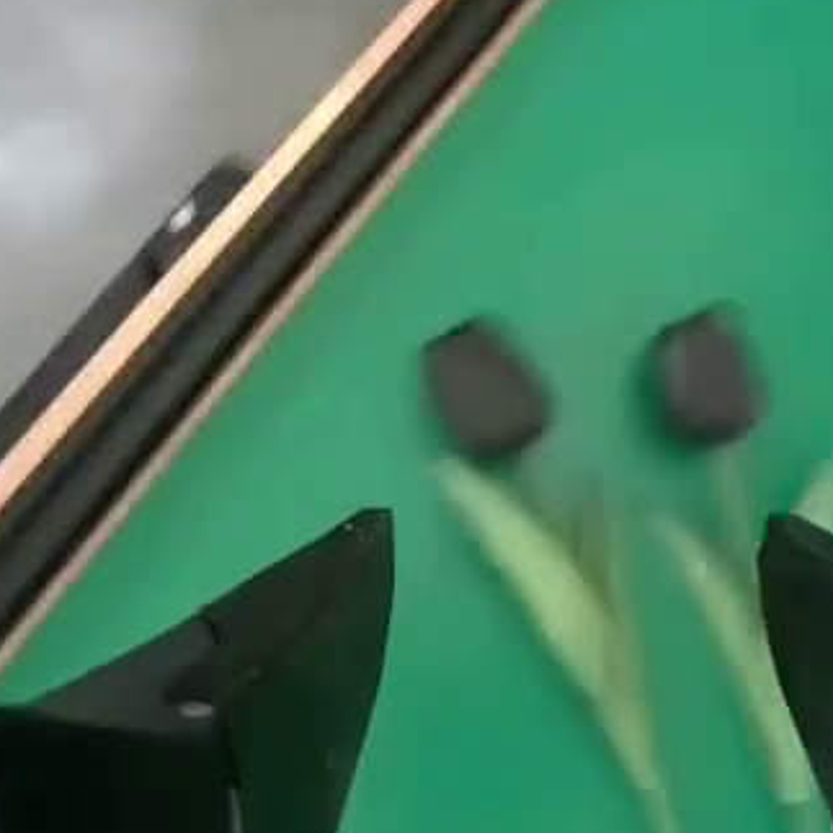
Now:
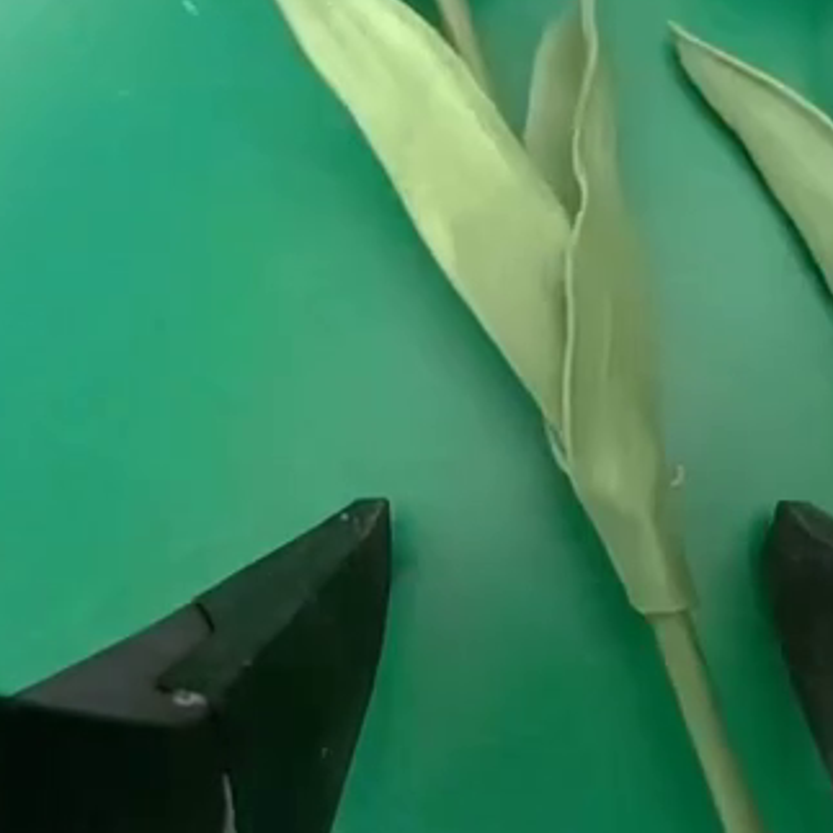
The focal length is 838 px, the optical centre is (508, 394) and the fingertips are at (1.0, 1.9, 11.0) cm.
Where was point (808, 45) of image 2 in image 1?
[697, 495]
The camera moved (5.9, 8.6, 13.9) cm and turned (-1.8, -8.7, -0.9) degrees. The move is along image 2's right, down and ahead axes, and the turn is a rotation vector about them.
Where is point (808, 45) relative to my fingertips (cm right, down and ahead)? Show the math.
Same point in image 1: (697, 495)
Lens distortion: small
Corrected for the turn = (697, 495) rotated by (1.8, 8.7, 0.9) degrees = (834, 477)
Disparity in y = 477 − 45 = 432 px
Pixels from centre = 477 − 394 = 83 px
Depth = (focal length × move down − pixels from centre × move ahead) / disparity = (838 × 8.6 − 83 × 13.9) / 432 = (7206.8 − 1153.7) / 432 = 6053.1 / 432 = 14.0 cm
Right of the camera = (x − centre x) × depth / focal length = (808 − 508) × 14.0 / 838 = 5.0 cm
Down from the camera = (y − centre y) × depth / focal length = (45 − 394) × 14.0 / 838 = -5.8 cm
Offset = (right, down, depth) − fingertips = (5.0, -5.8, 14.0) − (1.0, 1.9, 11.0) = (4.0, -7.7, 3.0) cm
Is that point where the fingertips would close? no
